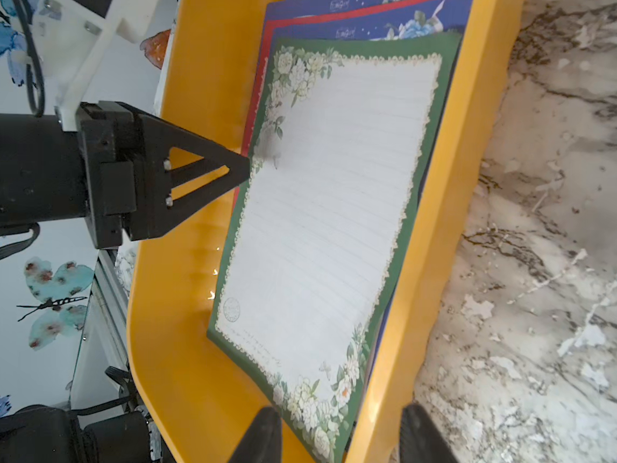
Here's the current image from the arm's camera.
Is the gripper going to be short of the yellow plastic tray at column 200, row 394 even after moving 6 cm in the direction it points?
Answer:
Yep.
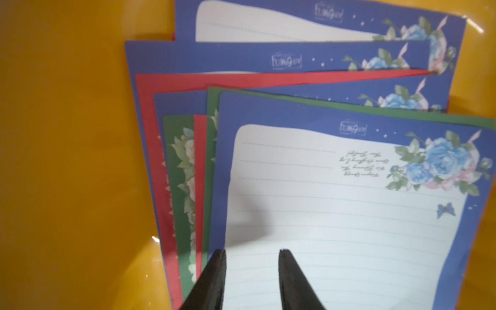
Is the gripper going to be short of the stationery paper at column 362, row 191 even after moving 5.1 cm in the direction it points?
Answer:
Nope.
